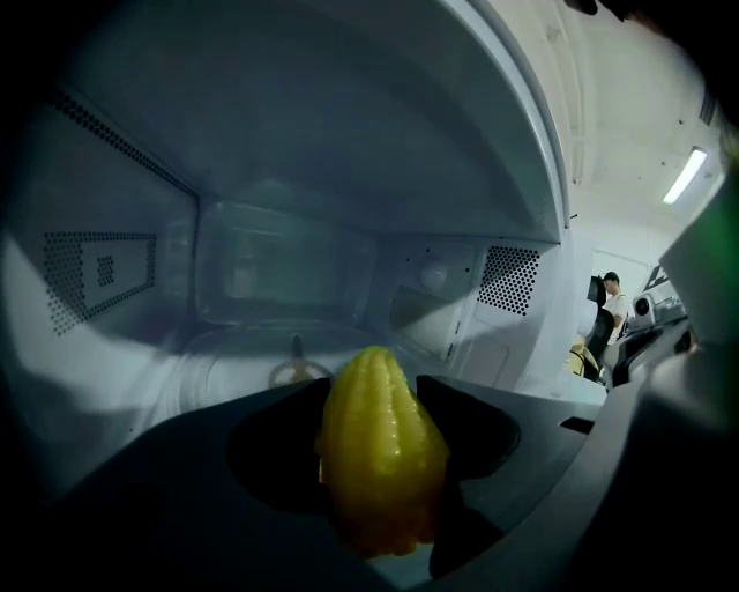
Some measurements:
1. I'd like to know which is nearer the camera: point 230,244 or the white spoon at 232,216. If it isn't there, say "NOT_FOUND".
NOT_FOUND
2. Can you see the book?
No
3. Now determine: point 440,301 or point 487,234, which is farther from the camera?
point 440,301
4. Give a pixel on the turntable, and its distance along the optical axis in centimeters. If it isn't there, say "NOT_FOUND".
218,348, 15 centimetres
